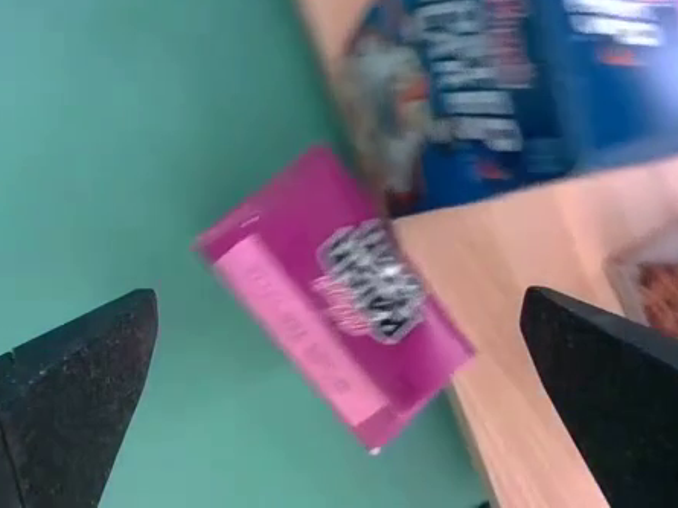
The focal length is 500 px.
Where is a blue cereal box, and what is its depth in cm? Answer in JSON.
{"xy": [543, 70], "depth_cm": 10.2}
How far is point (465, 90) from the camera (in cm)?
12.8
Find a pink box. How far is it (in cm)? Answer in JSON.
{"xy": [305, 257], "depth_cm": 12.6}
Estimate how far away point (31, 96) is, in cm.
23.2
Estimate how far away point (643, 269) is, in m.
0.222
